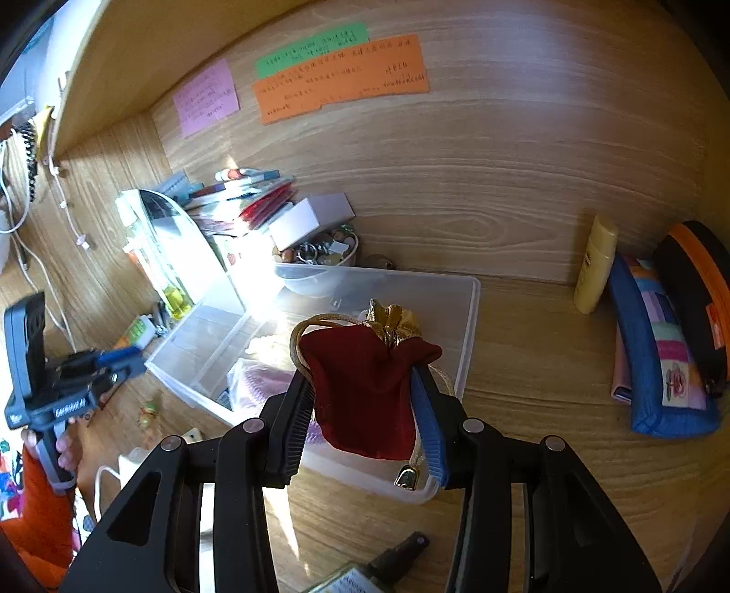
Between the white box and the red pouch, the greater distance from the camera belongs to the white box.
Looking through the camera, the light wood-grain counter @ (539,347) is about 22.3cm away.
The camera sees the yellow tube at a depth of 19.4cm.
